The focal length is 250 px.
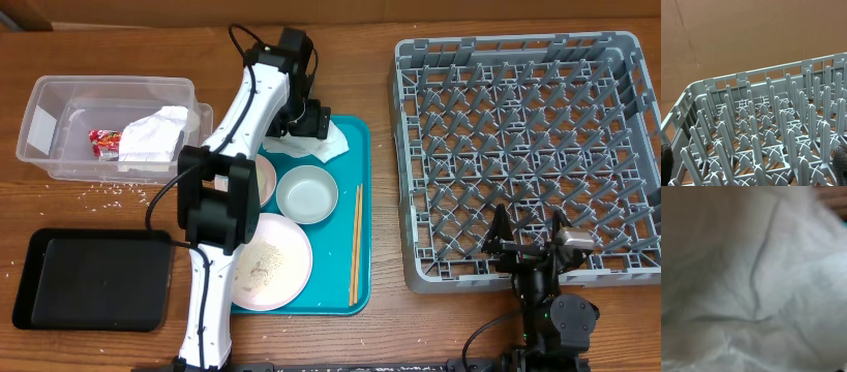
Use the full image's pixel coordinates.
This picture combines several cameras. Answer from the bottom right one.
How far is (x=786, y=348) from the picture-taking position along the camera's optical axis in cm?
10.4

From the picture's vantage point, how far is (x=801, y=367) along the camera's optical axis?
4.16 inches

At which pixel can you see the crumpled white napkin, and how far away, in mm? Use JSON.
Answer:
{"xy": [724, 291], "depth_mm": 94}

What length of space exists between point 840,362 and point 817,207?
2.47 inches

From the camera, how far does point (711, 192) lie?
86 mm

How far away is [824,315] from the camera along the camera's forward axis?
0.349ft

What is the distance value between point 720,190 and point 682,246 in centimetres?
2.3

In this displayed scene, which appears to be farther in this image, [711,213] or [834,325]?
[834,325]

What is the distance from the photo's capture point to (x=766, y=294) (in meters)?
0.10

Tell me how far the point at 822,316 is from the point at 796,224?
1.56 inches

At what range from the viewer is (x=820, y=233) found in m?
0.10

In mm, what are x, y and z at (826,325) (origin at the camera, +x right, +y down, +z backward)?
(29, 19, -107)

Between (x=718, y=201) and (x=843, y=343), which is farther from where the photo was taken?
(x=843, y=343)

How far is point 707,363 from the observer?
0.10 metres

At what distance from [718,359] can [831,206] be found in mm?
73

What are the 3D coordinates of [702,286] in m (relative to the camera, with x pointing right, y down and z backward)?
(-0.019, 0.003, -0.092)

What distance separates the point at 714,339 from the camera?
96mm
